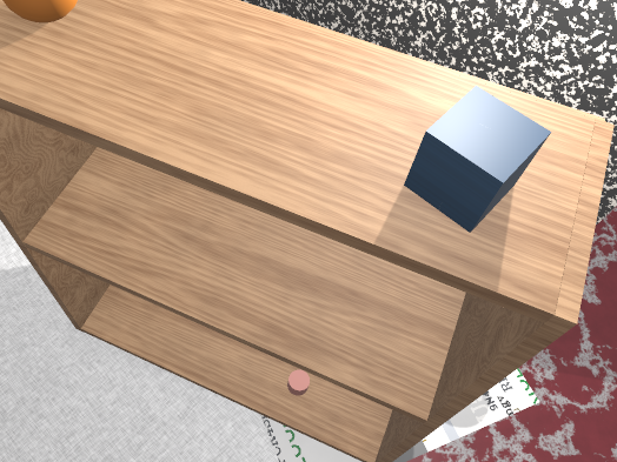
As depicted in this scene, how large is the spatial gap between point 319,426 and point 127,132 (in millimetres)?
563

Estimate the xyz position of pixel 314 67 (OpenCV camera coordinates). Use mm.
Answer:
(4, -122, 428)

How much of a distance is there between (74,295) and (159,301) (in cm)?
25.5

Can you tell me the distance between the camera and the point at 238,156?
1.237 ft

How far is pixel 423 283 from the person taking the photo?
640 millimetres

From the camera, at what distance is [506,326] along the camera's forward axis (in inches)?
16.70

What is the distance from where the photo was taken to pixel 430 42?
3.537 feet

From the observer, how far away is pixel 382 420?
0.81m

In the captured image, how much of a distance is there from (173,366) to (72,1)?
554 millimetres

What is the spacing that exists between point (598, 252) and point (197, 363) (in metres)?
1.54

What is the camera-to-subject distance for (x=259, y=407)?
80.5 cm

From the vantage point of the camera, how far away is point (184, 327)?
0.86 m

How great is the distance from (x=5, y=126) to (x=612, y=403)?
1690mm

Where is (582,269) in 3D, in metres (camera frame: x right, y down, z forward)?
(0.165, 0.024, 0.355)

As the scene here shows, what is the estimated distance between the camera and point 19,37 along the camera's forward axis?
1.372ft

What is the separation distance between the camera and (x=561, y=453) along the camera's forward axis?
5.051 feet

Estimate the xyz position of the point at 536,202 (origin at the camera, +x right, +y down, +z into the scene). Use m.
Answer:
(0.147, -0.018, 0.380)
